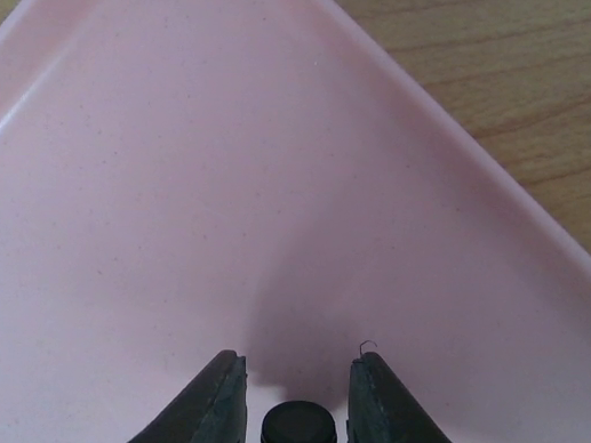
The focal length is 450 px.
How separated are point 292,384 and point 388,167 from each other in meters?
0.052

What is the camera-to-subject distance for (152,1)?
10.3 cm

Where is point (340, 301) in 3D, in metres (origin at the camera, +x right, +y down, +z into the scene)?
(0.010, 0.018, 0.098)

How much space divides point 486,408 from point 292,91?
79 millimetres

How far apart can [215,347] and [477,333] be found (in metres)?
0.058

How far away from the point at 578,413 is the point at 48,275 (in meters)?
0.123

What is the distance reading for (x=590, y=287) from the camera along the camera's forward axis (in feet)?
0.270

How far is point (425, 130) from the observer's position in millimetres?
90

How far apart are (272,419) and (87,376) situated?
50 millimetres

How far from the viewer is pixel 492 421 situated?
9.2 centimetres

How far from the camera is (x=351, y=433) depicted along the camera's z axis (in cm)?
9.1

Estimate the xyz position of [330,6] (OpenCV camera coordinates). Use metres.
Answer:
(0.007, -0.044, 0.090)

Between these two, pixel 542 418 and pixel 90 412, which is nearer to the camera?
pixel 542 418

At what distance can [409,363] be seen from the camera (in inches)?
3.74

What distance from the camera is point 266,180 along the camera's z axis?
10.0 centimetres

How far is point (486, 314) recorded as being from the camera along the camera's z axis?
3.61 inches

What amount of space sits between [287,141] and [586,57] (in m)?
0.063

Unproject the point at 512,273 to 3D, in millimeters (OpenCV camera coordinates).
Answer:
(44, 11, 90)

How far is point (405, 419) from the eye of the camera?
6.3 cm
